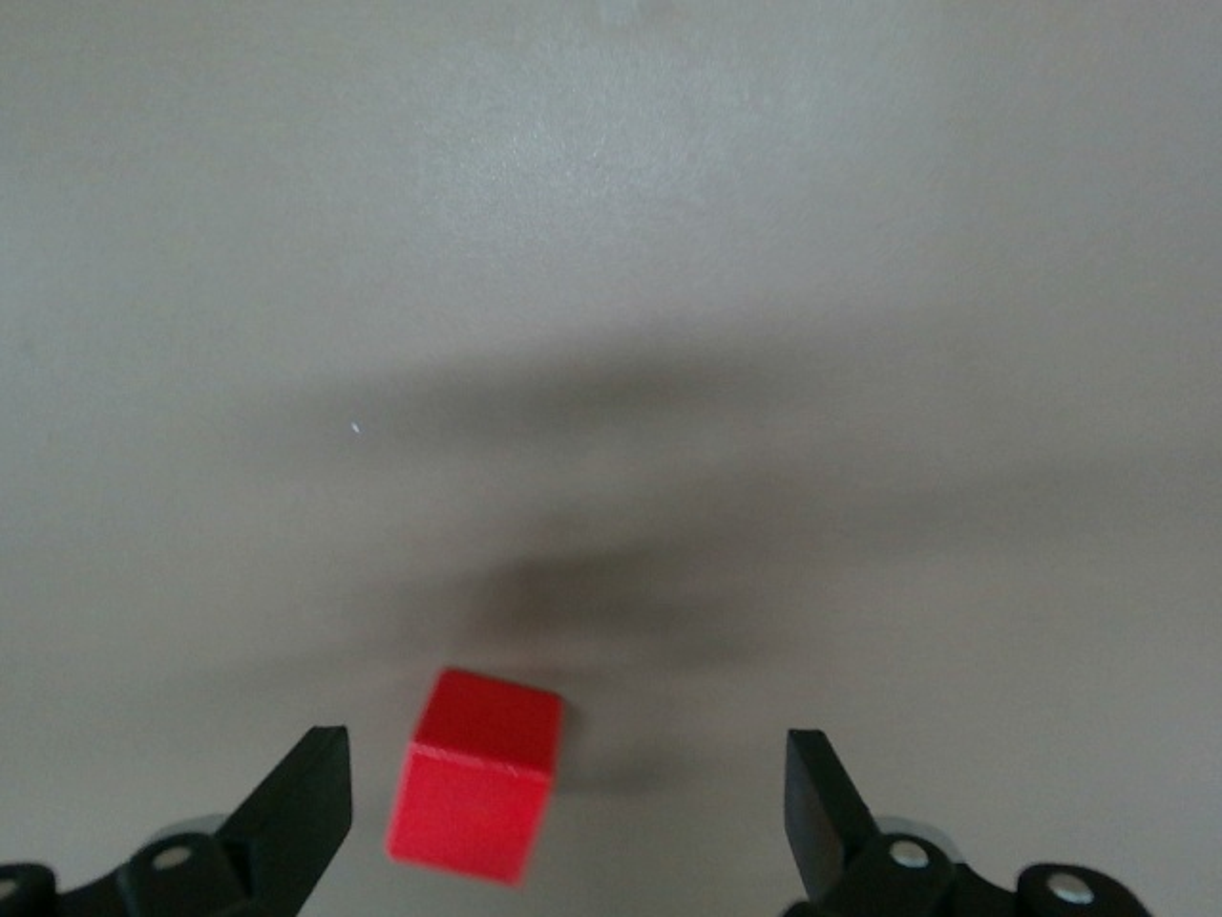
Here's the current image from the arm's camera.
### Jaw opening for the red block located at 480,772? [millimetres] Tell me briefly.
That'd be about 47 mm.

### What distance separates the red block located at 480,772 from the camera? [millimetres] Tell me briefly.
I'd say 233 mm.

